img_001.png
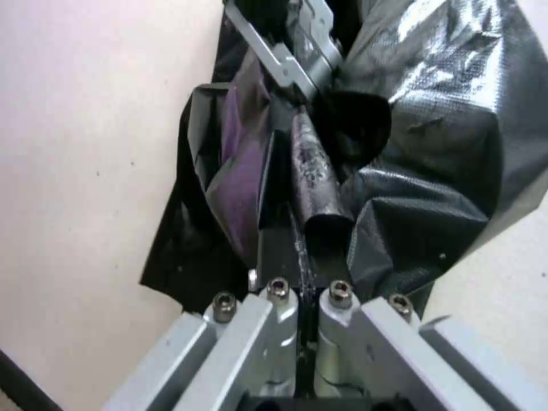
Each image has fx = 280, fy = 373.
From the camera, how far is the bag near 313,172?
13.7cm
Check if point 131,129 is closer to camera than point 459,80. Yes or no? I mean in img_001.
no
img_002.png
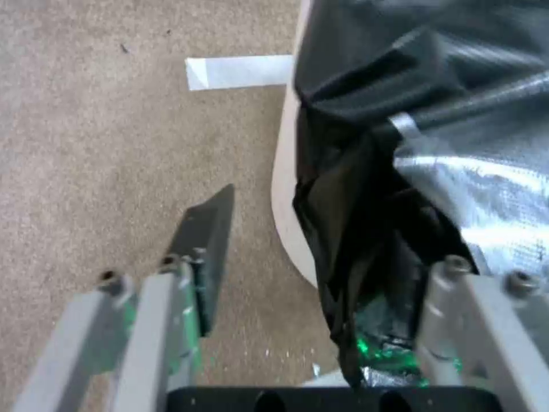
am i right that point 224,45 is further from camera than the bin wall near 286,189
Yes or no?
yes
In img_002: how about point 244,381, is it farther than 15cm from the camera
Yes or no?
yes
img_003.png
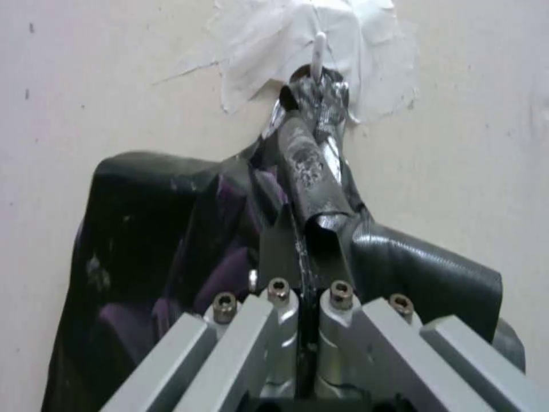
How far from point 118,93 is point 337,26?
18.7cm
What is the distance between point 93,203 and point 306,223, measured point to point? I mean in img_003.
12.2cm
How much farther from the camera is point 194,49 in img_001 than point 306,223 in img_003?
25.8cm
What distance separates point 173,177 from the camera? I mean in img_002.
35.7cm
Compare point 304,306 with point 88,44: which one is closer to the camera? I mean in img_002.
point 304,306
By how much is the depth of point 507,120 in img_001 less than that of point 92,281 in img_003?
2.4cm
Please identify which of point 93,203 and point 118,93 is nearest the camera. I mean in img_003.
point 93,203
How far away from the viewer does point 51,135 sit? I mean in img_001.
46.6cm
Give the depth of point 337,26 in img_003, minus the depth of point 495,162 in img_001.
7.5cm
